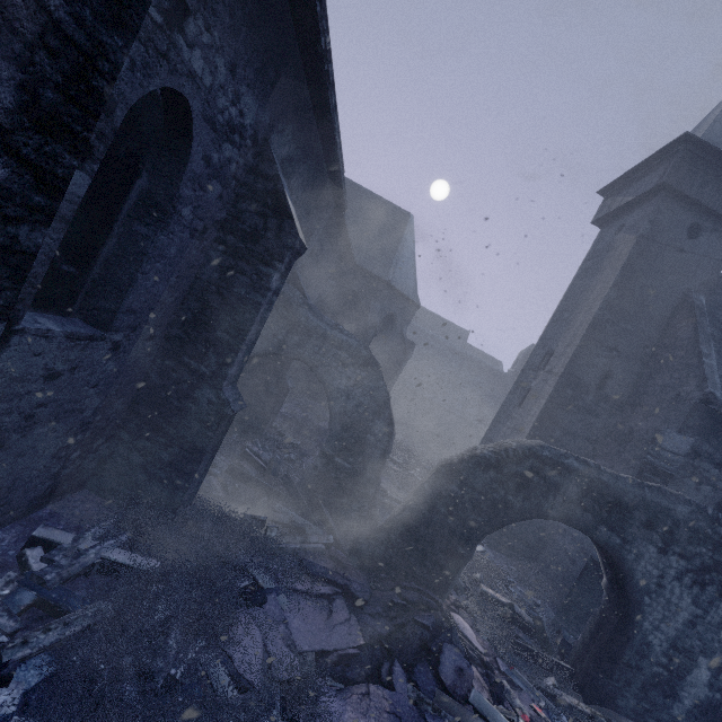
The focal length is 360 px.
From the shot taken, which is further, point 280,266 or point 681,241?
point 681,241

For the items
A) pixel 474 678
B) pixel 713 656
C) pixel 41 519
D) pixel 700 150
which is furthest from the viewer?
pixel 700 150

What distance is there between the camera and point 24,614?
11.9ft

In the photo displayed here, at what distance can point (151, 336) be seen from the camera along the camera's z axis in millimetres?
5191

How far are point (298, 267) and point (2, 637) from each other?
338 inches

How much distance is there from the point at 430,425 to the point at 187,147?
31.1 meters

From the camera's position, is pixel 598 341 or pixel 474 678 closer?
pixel 474 678

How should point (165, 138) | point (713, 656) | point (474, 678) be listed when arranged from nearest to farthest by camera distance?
point (165, 138) < point (474, 678) < point (713, 656)

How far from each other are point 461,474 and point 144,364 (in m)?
5.66

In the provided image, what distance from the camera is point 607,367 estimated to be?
12.5 metres

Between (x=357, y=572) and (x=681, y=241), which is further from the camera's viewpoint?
(x=681, y=241)

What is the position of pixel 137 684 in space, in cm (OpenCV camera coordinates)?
(-201, 291, 325)

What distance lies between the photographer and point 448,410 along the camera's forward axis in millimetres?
32594

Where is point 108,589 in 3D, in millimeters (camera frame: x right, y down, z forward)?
(-2876, 2605, 4117)

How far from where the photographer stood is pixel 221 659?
12.6ft

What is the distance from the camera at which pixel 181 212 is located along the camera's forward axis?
175 inches

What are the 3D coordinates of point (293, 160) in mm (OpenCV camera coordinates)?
(-1214, -3621, 6527)

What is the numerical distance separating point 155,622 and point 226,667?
3.03 ft

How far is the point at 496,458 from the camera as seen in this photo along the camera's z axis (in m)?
6.62

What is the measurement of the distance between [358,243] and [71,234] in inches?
645

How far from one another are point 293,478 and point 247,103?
7513 mm

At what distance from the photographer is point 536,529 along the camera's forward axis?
12.6 m

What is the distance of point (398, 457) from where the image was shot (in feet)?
59.5
